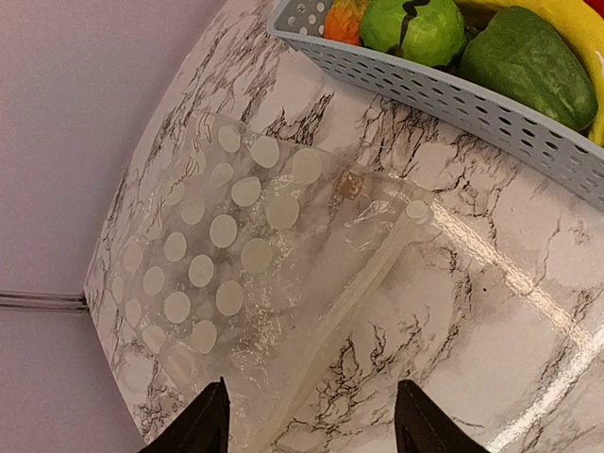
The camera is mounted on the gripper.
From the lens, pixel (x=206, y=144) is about 0.37 m away.
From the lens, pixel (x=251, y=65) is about 0.35 m away.
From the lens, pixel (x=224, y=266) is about 0.32 m away.
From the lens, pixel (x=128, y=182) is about 0.48 m away.
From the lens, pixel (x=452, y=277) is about 0.20 m away.
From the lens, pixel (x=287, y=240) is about 0.28 m away.
